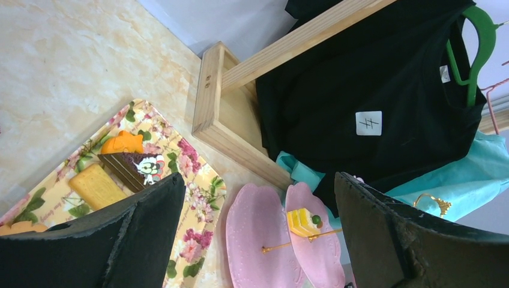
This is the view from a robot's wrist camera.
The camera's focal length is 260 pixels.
Nudging the pastry seen at (92, 184) so it sits nearer the image's vertical centre line means moving it which way, left or right?
right
For a grab at the centre of this view, which way would the grab be too far relative to the floral-print rectangular tray seen at (51, 205), right or left?
right
